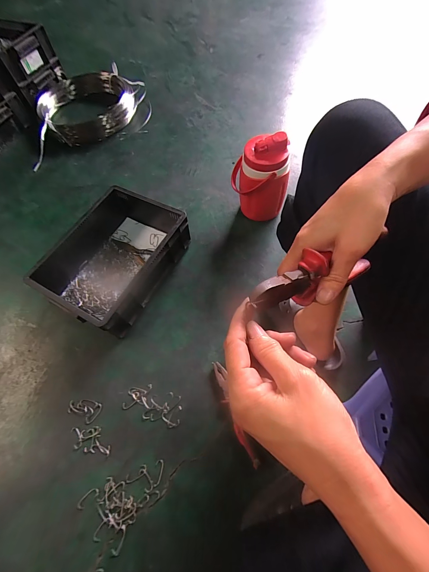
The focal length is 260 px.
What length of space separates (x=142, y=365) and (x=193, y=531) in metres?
0.308

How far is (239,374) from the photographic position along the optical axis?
0.180 metres

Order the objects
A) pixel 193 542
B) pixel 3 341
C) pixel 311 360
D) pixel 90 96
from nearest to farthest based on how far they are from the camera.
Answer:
pixel 311 360 → pixel 193 542 → pixel 3 341 → pixel 90 96

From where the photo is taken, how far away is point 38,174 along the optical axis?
3.030 ft

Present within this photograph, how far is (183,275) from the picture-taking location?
690 millimetres

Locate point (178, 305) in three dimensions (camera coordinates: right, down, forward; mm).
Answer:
(-91, 48, 653)

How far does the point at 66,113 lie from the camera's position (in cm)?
108.7

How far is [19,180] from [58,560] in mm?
1045

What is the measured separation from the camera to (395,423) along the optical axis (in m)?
0.318

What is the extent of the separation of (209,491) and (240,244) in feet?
1.836

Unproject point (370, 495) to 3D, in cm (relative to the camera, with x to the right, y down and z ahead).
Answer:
(8.1, 10.8, 13.8)

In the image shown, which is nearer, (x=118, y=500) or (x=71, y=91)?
(x=118, y=500)

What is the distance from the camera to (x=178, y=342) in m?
0.618

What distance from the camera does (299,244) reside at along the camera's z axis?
238 millimetres

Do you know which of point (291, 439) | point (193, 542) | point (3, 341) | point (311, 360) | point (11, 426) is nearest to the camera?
point (291, 439)

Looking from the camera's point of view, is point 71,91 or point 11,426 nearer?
point 11,426

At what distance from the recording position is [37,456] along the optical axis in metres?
0.531

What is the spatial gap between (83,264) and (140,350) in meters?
0.311

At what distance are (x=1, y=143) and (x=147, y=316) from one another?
3.135ft

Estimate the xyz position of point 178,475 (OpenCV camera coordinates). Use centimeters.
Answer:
(-6.7, 35.7, 50.1)

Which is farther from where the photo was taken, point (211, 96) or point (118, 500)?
point (211, 96)

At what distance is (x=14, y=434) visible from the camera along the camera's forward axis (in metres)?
0.552

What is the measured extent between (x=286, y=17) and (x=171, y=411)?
200.7 cm
